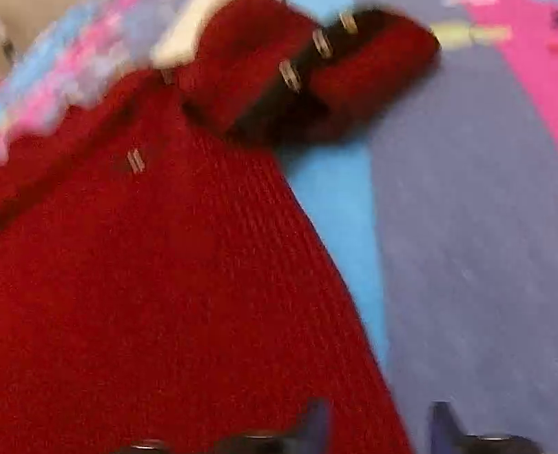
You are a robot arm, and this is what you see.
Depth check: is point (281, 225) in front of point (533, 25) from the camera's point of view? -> Yes
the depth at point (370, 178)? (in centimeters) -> About 33.4cm from the camera.
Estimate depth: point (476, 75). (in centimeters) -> Somewhere near 39.1cm.
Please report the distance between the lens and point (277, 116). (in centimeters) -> About 38.5cm.
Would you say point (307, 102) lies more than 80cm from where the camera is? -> No
